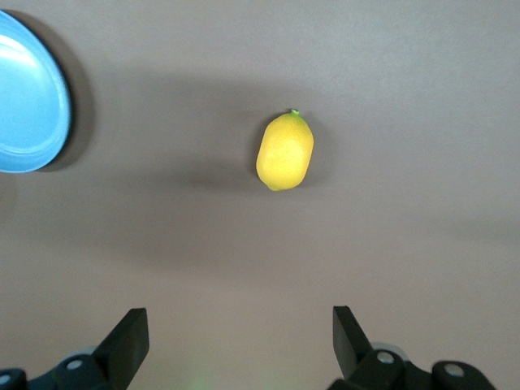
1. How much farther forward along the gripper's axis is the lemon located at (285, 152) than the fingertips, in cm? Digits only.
17.6
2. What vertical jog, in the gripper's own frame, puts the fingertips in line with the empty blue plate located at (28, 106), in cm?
up by 14.7
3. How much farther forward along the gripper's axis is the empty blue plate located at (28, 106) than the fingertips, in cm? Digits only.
25.6
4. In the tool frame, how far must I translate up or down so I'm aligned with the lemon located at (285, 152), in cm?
up by 8.6
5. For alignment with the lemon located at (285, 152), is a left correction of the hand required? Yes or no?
No
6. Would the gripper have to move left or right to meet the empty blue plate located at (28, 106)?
left
